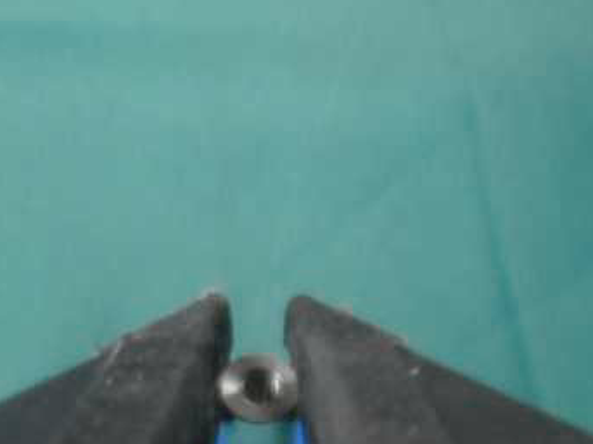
please estimate depth for the surface at 280,289
A: 13 cm
B: 28 cm
B
please estimate depth for the surface at 548,202
A: 137 cm
B: 31 cm
C: 66 cm
D: 15 cm
B
Need depth of the surface at 562,166 from the camera.
A: 18 cm
B: 57 cm
C: 10 cm
D: 32 cm
D
